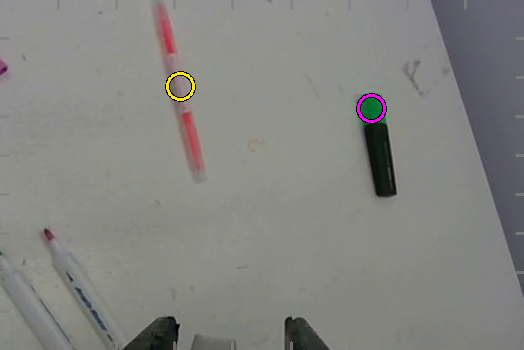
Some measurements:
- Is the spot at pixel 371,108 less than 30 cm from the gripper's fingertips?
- No
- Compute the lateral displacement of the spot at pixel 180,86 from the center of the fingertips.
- 5.6 cm left
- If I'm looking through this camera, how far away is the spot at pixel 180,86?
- 41.3 cm
